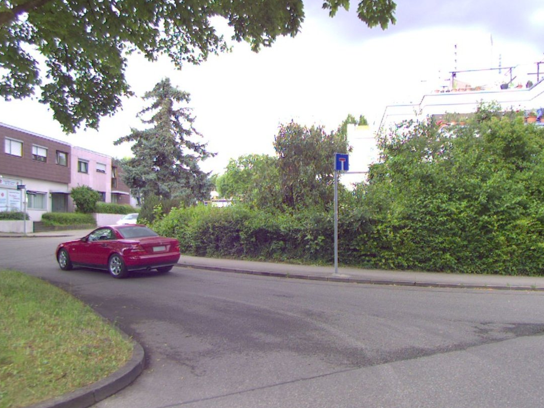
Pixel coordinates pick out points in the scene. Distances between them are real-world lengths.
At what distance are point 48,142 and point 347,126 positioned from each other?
80.2 feet

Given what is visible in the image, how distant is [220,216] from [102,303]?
8177 millimetres

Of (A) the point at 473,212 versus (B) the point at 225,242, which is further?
(B) the point at 225,242

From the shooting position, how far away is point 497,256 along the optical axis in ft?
44.2

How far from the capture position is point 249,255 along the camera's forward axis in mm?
15281

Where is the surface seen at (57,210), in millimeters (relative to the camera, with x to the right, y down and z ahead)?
(-15779, 494, 35118)

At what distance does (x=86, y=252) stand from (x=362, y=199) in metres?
7.91

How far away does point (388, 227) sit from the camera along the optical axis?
44.8ft

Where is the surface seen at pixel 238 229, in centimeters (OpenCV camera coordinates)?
(-111, 80, 1564)

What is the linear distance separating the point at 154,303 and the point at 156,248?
140 inches

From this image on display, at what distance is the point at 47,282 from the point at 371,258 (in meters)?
8.54

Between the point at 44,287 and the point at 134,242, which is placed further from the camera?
the point at 134,242

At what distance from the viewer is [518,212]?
13.7m

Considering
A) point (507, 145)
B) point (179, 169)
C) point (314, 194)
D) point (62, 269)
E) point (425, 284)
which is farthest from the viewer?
point (179, 169)

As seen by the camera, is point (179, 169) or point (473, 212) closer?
point (473, 212)

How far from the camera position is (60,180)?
40119 millimetres

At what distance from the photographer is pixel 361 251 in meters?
14.2

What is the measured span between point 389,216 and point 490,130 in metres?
4.28

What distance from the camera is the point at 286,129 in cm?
1623

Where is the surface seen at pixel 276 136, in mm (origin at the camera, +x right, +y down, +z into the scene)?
(134, -2256, 17204)

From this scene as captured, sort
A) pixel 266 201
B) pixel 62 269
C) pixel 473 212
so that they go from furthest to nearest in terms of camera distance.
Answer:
pixel 266 201, pixel 473 212, pixel 62 269

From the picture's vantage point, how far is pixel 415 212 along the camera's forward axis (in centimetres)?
1366

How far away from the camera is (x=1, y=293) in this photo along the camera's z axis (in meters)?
7.12
